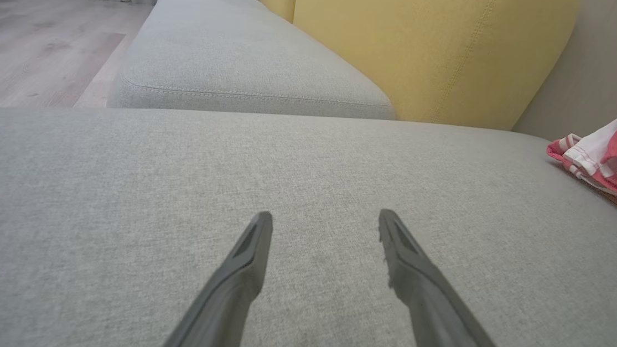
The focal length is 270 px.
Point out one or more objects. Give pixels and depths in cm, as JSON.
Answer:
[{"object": "yellow back cushion", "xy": [411, 46], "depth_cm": 62.6}]

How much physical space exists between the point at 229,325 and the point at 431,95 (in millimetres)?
631

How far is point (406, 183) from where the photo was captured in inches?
9.04

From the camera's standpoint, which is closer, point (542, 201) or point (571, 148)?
point (542, 201)

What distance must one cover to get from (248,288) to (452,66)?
61.0 centimetres

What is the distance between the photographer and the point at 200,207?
0.168 meters

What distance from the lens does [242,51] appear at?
0.566m

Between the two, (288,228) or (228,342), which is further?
(288,228)

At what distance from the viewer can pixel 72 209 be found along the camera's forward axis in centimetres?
15.2

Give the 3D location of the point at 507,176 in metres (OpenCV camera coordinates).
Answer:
(0.221, 0.002, 0.285)

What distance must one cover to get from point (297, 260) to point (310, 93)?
1.407 feet

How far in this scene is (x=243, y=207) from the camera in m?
0.173

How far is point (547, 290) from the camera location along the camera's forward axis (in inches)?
6.26

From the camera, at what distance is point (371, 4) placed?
77.7cm

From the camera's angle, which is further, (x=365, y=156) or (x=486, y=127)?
(x=486, y=127)

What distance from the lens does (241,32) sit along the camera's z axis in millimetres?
689

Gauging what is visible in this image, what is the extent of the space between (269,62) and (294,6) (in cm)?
104.3

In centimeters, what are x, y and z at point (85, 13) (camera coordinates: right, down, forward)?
(-172.9, -124.6, 218.5)
